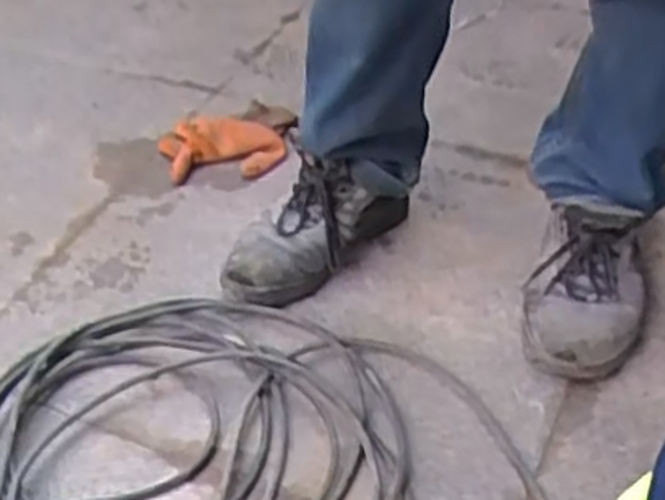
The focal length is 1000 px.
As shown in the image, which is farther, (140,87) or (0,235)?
(140,87)

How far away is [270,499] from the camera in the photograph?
89.5 cm

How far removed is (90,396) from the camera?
38.86 inches

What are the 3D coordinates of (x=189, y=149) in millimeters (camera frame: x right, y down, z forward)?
(-185, -130, 1282)

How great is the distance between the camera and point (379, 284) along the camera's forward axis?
1.102 m

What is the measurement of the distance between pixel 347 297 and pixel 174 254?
0.216 m

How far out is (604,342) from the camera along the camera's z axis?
3.176ft

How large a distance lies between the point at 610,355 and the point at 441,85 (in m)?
0.530

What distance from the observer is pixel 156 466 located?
92.5cm

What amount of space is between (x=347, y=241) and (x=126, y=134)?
15.87 inches

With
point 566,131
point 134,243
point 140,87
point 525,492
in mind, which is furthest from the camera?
point 140,87

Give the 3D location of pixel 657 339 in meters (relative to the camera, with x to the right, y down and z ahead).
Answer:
(0.323, 0.091, 1.038)

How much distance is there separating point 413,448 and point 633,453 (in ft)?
0.638

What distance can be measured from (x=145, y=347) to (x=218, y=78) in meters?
0.524

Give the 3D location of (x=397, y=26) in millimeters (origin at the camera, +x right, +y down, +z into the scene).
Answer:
(55, -194, 895)

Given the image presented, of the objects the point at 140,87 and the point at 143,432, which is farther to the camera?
the point at 140,87

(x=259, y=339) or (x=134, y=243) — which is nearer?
(x=259, y=339)

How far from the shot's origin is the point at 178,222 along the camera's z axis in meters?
1.191

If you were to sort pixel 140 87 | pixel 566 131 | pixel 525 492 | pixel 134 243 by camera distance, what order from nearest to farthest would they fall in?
pixel 525 492
pixel 566 131
pixel 134 243
pixel 140 87

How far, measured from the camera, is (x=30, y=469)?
0.907 m

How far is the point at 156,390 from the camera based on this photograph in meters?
0.995

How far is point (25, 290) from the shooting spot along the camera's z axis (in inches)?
43.86

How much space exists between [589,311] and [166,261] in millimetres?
463
